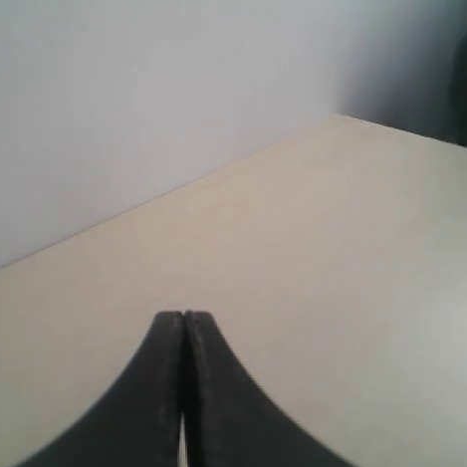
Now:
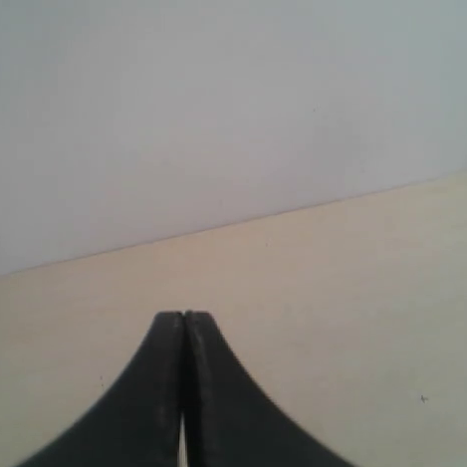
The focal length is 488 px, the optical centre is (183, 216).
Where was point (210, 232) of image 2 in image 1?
out of view
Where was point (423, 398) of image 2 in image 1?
hidden
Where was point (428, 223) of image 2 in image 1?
[211, 224]
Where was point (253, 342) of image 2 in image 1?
[51, 408]
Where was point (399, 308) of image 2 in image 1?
hidden
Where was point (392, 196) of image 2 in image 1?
[177, 202]
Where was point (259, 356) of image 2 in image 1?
[59, 425]
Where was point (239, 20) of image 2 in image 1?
out of view
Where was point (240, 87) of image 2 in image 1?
out of view
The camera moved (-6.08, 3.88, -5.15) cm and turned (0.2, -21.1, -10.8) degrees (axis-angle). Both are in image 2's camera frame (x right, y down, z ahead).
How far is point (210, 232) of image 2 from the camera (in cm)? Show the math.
Same point in image 1: out of view, so can't triangulate
Depth by eye ≈ 78.7 cm
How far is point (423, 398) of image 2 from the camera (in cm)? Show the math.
Same point in image 1: hidden, so can't triangulate
Depth by eye ≈ 47.9 cm
